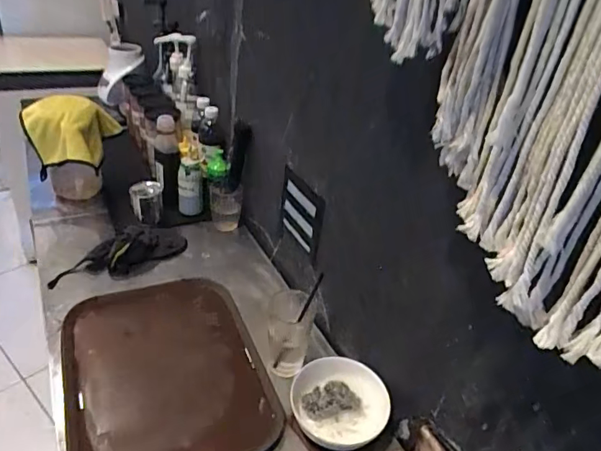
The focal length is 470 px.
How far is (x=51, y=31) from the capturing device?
2.12 meters

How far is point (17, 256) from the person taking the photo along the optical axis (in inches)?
78.80

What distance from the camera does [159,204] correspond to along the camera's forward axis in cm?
111.4

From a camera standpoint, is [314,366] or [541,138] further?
[314,366]

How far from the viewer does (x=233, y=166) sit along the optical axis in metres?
1.13

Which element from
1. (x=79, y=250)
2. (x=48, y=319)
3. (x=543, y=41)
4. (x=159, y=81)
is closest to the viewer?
(x=543, y=41)

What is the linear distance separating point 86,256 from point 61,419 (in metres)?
0.36

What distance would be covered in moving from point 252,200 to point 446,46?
0.71m

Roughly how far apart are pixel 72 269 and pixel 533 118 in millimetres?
900

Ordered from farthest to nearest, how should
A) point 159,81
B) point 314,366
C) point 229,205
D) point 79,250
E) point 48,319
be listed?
point 159,81
point 229,205
point 79,250
point 48,319
point 314,366

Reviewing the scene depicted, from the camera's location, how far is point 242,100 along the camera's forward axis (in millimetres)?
1037

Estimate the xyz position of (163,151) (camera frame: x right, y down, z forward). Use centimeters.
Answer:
(-33.2, -17.8, 114.6)

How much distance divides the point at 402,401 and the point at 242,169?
0.64 m

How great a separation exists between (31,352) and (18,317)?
184 millimetres

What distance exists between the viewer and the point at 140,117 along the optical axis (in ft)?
4.32

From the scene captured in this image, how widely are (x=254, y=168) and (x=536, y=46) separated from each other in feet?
2.57

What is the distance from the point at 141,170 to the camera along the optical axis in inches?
53.09

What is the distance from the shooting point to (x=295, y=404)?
28.38 inches

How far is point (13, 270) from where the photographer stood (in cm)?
197.0

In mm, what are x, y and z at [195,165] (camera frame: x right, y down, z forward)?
(-248, -141, 1114)

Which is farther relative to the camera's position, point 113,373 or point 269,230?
point 269,230

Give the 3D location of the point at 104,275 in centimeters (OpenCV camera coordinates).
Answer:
(-39.7, 10.1, 95.9)

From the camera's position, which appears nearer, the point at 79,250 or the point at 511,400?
the point at 511,400
